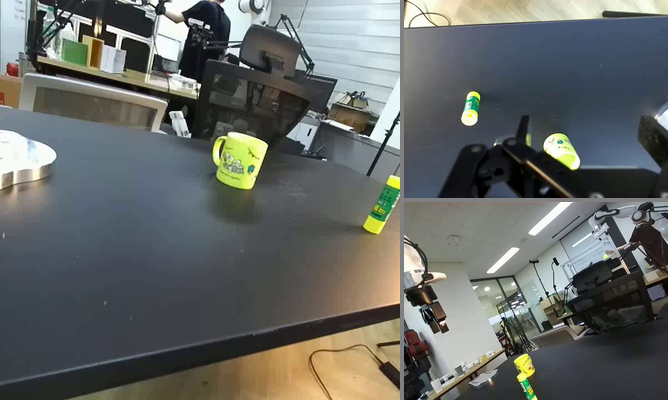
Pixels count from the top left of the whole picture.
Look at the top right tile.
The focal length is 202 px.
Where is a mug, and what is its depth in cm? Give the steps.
Pixel: (560, 145)
Opposite edges: (547, 137), (580, 160)
Size in the image = sqrt((580 - 547)^2 + (160 - 137)^2) = 40 px
Physical size: about 11.8 cm
Distance = focal length * physical size / size in the image = 202 * 11.8 / 40 = 59.6 cm
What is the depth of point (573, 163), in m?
0.59
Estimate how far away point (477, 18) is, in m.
1.36
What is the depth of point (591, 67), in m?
0.56
